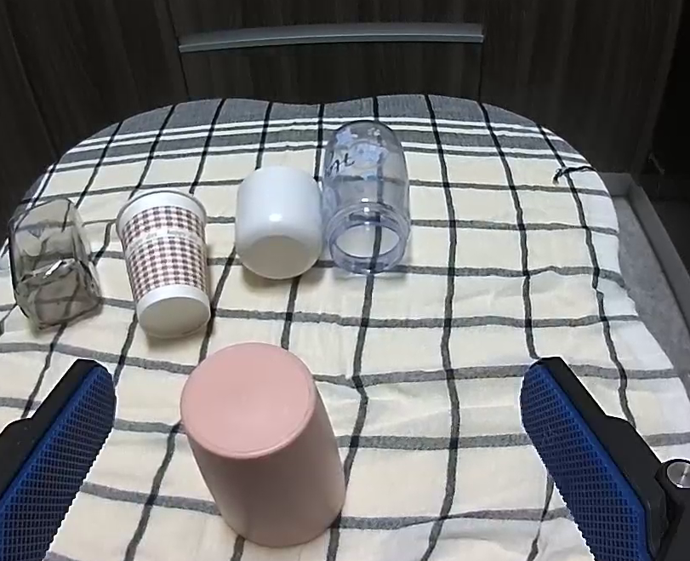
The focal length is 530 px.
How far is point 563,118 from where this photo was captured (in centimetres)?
99.5

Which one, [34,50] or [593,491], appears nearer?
[593,491]

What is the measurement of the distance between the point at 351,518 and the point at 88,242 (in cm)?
31.3

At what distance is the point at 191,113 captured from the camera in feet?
1.920

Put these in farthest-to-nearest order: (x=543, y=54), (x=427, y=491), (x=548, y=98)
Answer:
(x=548, y=98) → (x=543, y=54) → (x=427, y=491)

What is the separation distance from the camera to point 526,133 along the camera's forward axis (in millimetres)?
520

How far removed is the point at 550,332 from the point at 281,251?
0.655 feet

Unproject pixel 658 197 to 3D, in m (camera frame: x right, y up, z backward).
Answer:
(0.678, 0.158, -0.978)

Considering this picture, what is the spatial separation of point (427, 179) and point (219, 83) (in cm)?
65.5

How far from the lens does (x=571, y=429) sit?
3.57 inches

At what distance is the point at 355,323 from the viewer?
369 millimetres

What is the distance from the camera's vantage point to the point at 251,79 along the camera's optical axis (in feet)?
3.142

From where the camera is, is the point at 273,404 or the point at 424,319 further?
the point at 424,319

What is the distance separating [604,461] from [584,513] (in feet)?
0.044

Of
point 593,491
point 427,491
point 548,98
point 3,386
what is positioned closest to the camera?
point 593,491

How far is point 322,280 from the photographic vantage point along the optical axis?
1.302 feet

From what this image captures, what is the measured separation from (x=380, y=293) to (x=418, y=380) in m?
0.080

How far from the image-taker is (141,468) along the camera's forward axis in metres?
0.291

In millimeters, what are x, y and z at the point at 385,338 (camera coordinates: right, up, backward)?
(28, -40, -358)

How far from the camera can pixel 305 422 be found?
0.662 ft

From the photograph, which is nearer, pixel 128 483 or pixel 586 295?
pixel 128 483

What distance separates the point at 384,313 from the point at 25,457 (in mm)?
310

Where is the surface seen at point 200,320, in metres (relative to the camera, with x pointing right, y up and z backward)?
(-0.100, -0.029, -0.355)
